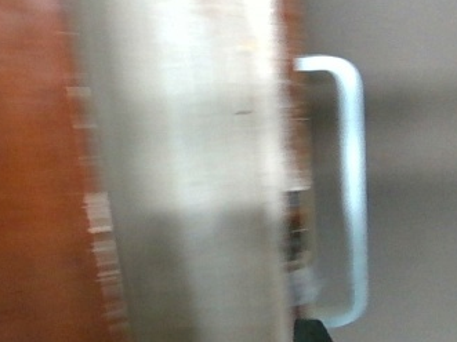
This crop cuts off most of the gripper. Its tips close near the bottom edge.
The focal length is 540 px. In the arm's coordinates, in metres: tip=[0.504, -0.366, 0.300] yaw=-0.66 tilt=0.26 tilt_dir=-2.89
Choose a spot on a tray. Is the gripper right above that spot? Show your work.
Tray: pixel (188, 166)
Spot straight below the gripper: (200, 146)
Offset right in the image: about -0.007 m
Offset up in the image: about -0.013 m
Image right, in the arm's axes = (cos(yaw), sin(yaw)) = (cos(-0.66), sin(-0.66)) = (0.790, -0.613)
Image up, in the arm's axes = (-sin(yaw), cos(yaw)) = (0.613, 0.790)
Move = offset right * image right + offset up * image up = -0.007 * (0.790, -0.613) + (-0.013) * (0.613, 0.790) = (-0.013, -0.006) m
Goal = tip + move = (0.504, -0.366) + (-0.013, -0.006) = (0.491, -0.372) m
Length of the move = sqrt((-0.013)^2 + (-0.006)^2) = 0.014 m
Lined up (within 0.02 m)? 0.014 < 0.02, so yes
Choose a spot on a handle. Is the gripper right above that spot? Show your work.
Handle: pixel (347, 193)
Spot straight below the gripper: (200, 146)
Offset right in the image: about 0.113 m
Offset up in the image: about -0.080 m
Image right, in the arm's axes = (cos(yaw), sin(yaw)) = (cos(-0.66), sin(-0.66)) = (0.790, -0.613)
Image up, in the arm's axes = (-sin(yaw), cos(yaw)) = (0.613, 0.790)
Move = offset right * image right + offset up * image up = 0.113 * (0.790, -0.613) + (-0.080) * (0.613, 0.790) = (0.040, -0.132) m
Goal = tip + move = (0.504, -0.366) + (0.040, -0.132) = (0.544, -0.498) m
Length of the move = sqrt(0.040^2 + (-0.132)^2) = 0.138 m
Lined up (within 0.02 m)? 0.138 >= 0.02, so no
